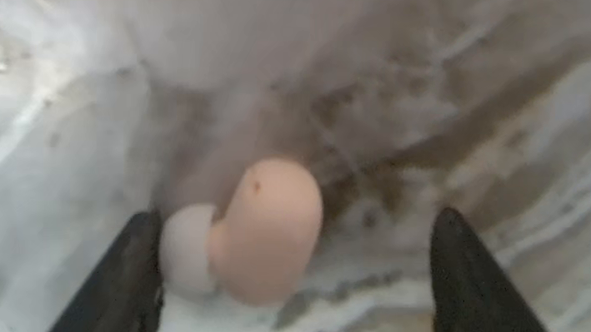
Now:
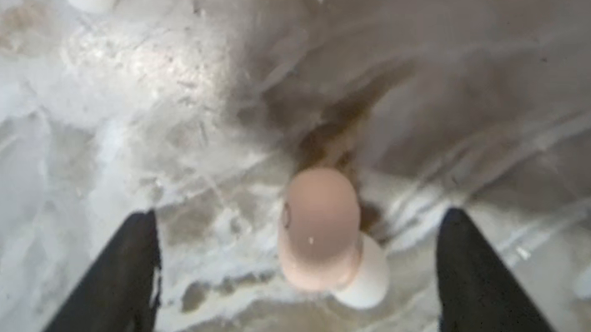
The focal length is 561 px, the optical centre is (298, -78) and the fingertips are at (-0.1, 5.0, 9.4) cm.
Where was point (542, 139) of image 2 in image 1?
out of view
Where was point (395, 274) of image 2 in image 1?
[531, 268]
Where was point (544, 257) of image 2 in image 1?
out of view
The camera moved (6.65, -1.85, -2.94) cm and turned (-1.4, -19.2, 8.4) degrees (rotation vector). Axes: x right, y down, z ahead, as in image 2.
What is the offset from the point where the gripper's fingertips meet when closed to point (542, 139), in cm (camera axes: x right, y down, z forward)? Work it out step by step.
In image 1: out of view, so can't triangulate
Depth ~ 10.5 cm
Right of the camera ~ 4.6 cm
Down from the camera ~ 3.8 cm
From the fingertips = (right, down, depth) - fingertips = (4.6, 3.8, 10.5) - (-0.1, 5.0, 9.4) = (4.7, -1.2, 1.1) cm
If I closed now, would that point be between the fingertips? maybe
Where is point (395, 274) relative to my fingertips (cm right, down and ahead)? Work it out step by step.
In image 1: (531, 268)
Lens distortion: small
Corrected for the turn = (531, 268) rotated by (1.4, 19.2, -8.4) degrees = (857, 272)
Parallax in x = 857 - 395 = 462 px
Pixels from centre = 857 - 298 = 559 px
Depth = (focal length * move right - pixels from centre * move ahead) / parallax = (561 * 6.65 - 559 * (-2.94)) / 462 = (3730.65 - (-1643.46)) / 462 = 5374.11 / 462 = 11.6 cm
Right of the camera ~ 2.0 cm
Down from the camera ~ 6.8 cm
From the fingertips = (right, down, depth) - fingertips = (2.0, 6.8, 11.6) - (-0.1, 5.0, 9.4) = (2.1, 1.8, 2.2) cm
If I closed now, would that point be between the fingertips? no
